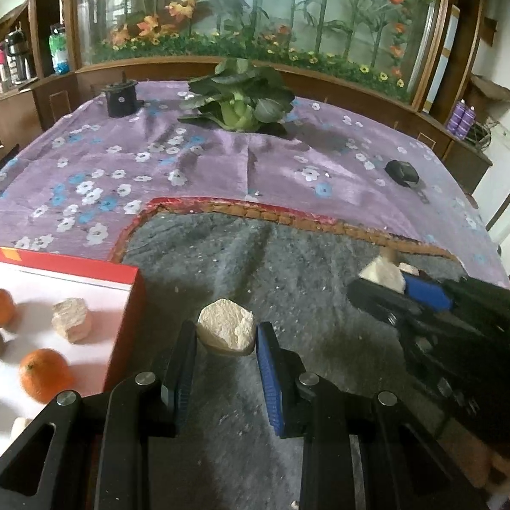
Would the pale fruit chunk at <224, 325> need a longer hook than the leafy green plant at <241, 97> to pull it in to the camera?
no
Between the purple flowered cloth at <77, 186> and the image centre, which has the larger pixel x-coordinate, the object or the centre?
the centre
